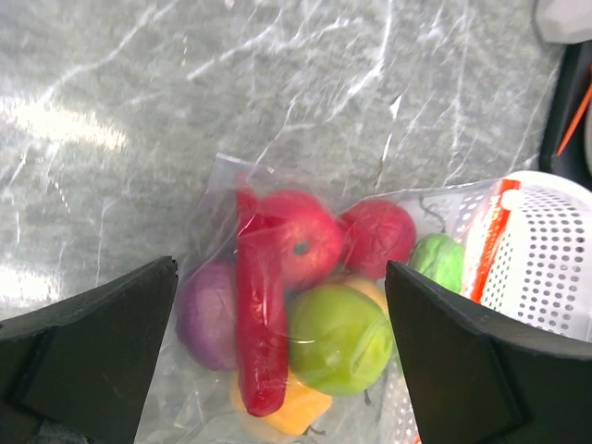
The camera is separated from the zip-top bag seen at [221, 185] by 0.283 m.
From where the picture was taken, pixel [543, 107] is about 0.461 m away.
In this image, the depth of pixel [222, 310] is roughly 0.222 m.
